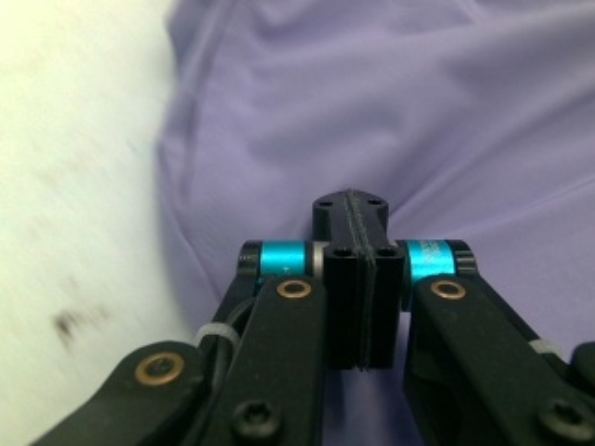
Input: Tell which is farther away: the point at x=372, y=108 or the point at x=430, y=402. Reply in plain English.
Output: The point at x=372, y=108 is further away.
Input: Tell which is farther away: the point at x=289, y=275 or the fabric at x=475, y=112. Reply in plain English.
Output: The fabric at x=475, y=112 is further away.
Input: Tell which is farther away: the point at x=214, y=275 or the point at x=216, y=322. Reply in plain English.
Output: The point at x=214, y=275 is further away.
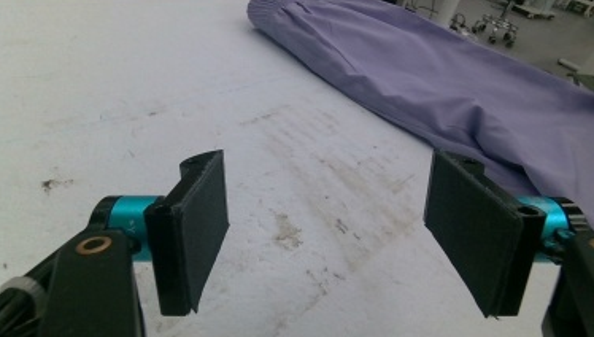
Input: Tell which is farther away: the point at x=393, y=309 or the shorts at x=437, y=77. Reply in plain English.
Output: The shorts at x=437, y=77 is further away.
Input: Tell which is farther away: the point at x=280, y=331 or the point at x=580, y=274. Reply in plain English.
Output: The point at x=280, y=331 is further away.
Input: Tell which is farther away: the point at x=435, y=99 or the point at x=459, y=58. Reply in plain English.
Output: The point at x=459, y=58 is further away.
